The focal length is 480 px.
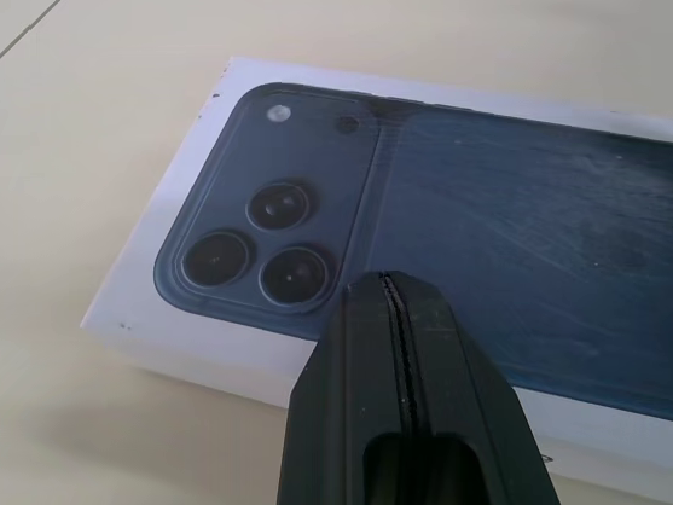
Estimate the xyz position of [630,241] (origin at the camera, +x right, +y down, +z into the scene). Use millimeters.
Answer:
(68, -3, 109)

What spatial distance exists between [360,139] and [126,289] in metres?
0.07

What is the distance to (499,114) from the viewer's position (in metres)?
0.13

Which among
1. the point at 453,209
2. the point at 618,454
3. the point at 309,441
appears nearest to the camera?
the point at 309,441

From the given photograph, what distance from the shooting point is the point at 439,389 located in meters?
0.06

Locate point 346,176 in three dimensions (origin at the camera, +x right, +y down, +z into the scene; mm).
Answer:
(3, -20, 123)

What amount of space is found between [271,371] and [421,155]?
0.07 meters

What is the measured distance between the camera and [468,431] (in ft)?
0.19

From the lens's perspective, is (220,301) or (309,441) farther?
(220,301)

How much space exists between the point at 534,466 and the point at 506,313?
47 millimetres

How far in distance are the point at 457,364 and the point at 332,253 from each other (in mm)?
53

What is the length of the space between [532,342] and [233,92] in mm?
106

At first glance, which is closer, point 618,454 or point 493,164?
point 618,454

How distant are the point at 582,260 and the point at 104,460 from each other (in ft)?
0.41

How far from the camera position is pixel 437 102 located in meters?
0.14

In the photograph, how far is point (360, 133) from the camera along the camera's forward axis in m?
0.13

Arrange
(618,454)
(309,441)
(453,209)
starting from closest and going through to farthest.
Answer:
(309,441)
(618,454)
(453,209)

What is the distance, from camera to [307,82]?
0.14m

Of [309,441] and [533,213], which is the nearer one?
[309,441]

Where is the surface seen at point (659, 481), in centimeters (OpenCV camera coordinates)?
(6.2, 4.4, 9.1)

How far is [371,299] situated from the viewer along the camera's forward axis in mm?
80

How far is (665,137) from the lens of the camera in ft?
0.41

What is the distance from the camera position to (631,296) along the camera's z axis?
0.10 metres
